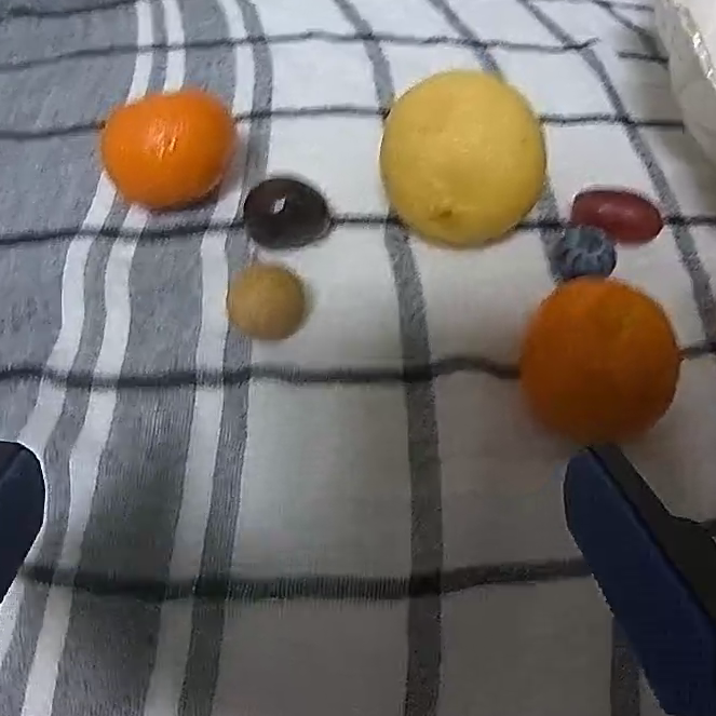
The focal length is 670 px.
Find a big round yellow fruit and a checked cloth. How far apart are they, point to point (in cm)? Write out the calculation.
Big round yellow fruit: pixel (463, 146), depth ~ 19.1 cm
Checked cloth: pixel (301, 662), depth ~ 13.8 cm
Gap in the image plane ~ 13.8 cm
Depth gap = 19.1 - 13.8 = 5.3 cm
Total distance = sqrt(gap in the image plane**2 + depth gap**2) = sqrt(13.8**2 + 5.3**2) = 14.8 cm
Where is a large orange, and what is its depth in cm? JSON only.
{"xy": [602, 360], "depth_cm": 15.6}
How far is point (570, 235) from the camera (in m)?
0.21
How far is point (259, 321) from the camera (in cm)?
19.1
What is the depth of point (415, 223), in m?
0.21
